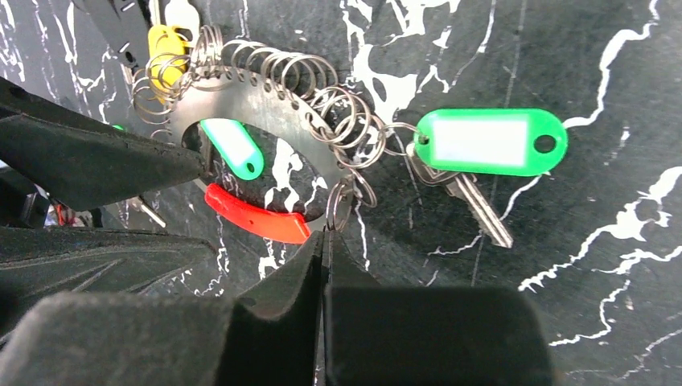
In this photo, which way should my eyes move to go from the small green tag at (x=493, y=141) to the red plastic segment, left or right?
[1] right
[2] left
2
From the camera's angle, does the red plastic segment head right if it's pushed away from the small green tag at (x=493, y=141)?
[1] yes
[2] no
2
